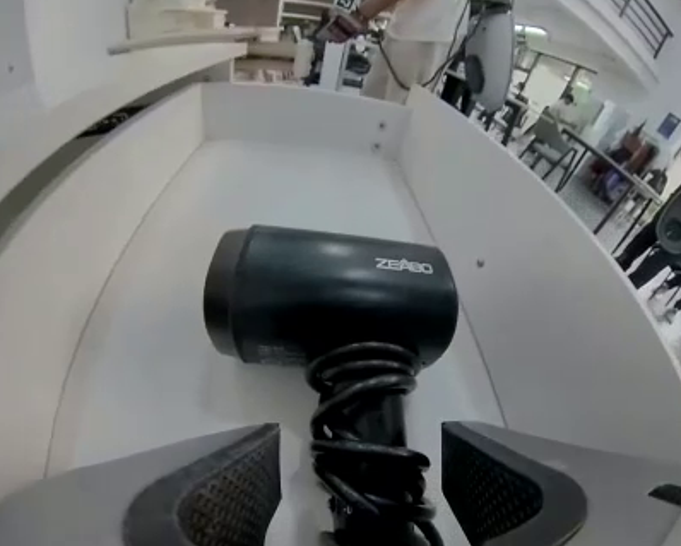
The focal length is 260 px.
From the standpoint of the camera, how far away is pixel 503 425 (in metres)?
0.131

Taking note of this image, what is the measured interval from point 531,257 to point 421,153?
0.694 feet

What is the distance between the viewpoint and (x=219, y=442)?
0.077 metres

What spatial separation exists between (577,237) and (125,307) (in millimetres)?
281

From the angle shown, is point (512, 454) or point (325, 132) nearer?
point (512, 454)

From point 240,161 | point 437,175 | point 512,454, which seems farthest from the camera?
point 240,161

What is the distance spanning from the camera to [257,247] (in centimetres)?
11.2

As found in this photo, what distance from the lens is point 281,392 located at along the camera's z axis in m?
0.133

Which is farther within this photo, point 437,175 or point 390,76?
point 390,76

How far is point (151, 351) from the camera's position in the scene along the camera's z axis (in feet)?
0.444

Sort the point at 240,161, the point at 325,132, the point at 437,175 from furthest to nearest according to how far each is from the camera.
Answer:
the point at 325,132
the point at 240,161
the point at 437,175

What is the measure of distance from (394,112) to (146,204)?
1.072ft

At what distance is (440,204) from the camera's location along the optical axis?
246mm

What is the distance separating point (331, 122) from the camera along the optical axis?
339mm

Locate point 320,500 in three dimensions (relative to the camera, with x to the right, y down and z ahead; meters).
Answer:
(-0.011, 0.111, 0.099)

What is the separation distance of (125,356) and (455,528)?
221mm

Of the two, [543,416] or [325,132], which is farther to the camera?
[325,132]

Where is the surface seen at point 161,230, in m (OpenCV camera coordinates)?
(-0.157, -0.040, 0.205)

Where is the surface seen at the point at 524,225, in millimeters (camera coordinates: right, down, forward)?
(118, -33, 143)

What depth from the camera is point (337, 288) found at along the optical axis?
0.108m

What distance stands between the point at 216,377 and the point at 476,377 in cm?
16.7

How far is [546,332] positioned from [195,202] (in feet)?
0.986

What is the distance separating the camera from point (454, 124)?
0.759 ft
